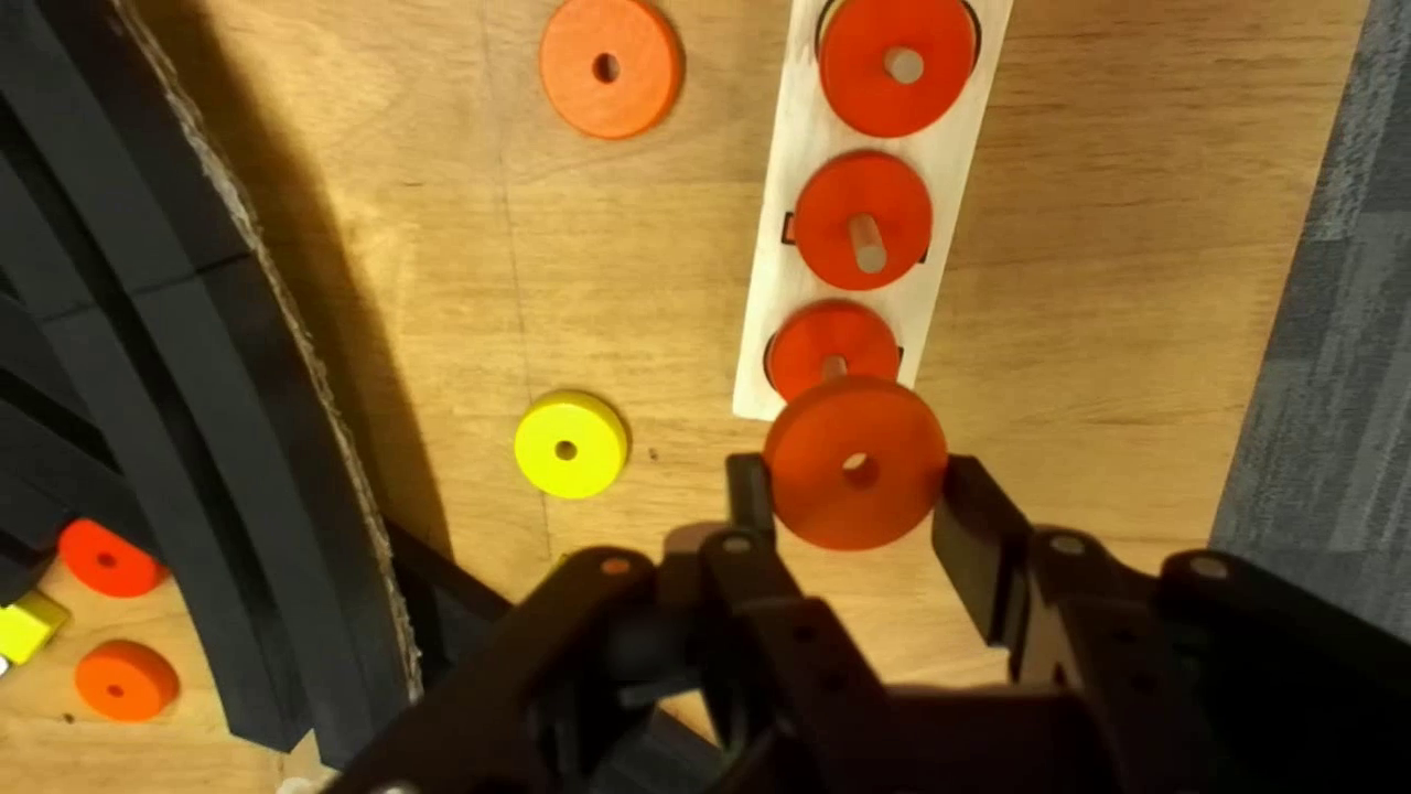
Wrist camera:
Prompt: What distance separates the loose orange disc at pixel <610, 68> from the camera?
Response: 22.5 centimeters

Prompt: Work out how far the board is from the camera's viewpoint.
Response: 26.0 centimeters

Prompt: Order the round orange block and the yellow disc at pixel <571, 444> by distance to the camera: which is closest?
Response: the round orange block

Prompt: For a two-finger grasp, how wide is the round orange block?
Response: 3.6 centimeters

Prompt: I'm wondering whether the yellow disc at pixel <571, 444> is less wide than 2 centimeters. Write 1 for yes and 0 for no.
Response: 0

